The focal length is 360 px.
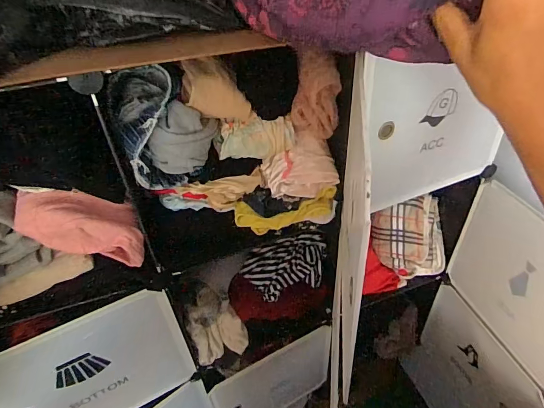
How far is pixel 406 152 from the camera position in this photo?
0.656 meters

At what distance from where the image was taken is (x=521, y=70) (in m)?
0.272

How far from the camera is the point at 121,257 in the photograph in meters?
0.562

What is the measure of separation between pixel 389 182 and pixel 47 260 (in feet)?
1.892

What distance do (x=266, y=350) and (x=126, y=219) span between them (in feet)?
1.748

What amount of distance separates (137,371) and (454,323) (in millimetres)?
870

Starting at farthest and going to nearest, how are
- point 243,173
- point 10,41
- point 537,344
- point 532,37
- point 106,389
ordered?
point 537,344
point 106,389
point 243,173
point 10,41
point 532,37

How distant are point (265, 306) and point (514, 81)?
707 mm

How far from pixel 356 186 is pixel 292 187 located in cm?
11.3

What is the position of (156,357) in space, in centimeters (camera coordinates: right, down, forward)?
(-23.8, 31.6, 74.3)

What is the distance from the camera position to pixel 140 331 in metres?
0.676

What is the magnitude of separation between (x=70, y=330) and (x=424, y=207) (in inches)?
32.73

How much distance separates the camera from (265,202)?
0.646 metres

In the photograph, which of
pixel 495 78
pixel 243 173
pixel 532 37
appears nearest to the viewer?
pixel 532 37

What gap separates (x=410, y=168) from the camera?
0.670 metres

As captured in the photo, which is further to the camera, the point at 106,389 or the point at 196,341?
the point at 196,341

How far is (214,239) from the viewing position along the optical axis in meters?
0.790

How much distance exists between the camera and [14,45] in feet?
1.172

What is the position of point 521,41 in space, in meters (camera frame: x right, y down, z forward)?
(0.180, -0.118, 0.260)

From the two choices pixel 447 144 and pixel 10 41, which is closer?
pixel 10 41

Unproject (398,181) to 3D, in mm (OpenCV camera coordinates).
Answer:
(235, -43, 668)

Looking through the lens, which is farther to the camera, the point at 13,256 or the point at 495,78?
the point at 13,256

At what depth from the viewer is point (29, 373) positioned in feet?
1.951
